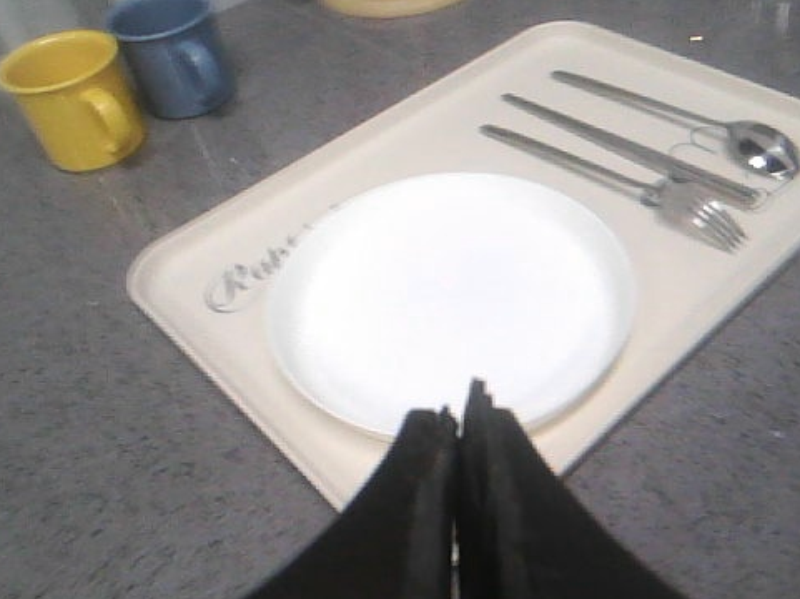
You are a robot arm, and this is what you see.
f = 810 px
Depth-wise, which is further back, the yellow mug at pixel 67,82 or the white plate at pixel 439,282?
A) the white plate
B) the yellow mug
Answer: B
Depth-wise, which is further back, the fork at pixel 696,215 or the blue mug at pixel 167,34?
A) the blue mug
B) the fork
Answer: A
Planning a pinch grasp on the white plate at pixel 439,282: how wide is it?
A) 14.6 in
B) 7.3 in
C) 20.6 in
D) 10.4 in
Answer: B
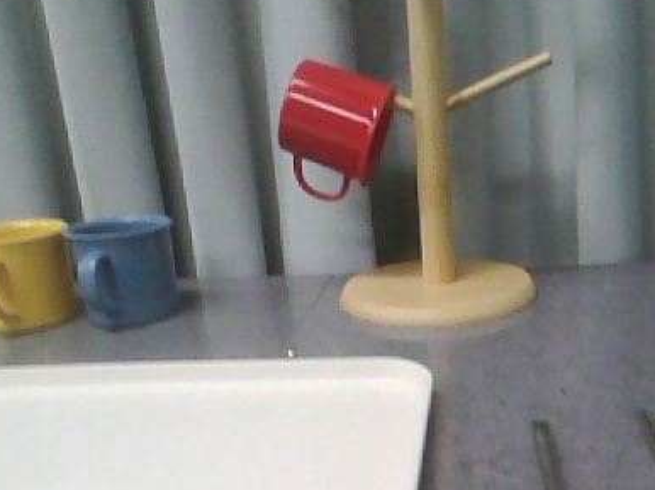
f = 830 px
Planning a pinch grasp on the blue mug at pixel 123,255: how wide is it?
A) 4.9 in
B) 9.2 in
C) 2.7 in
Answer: C
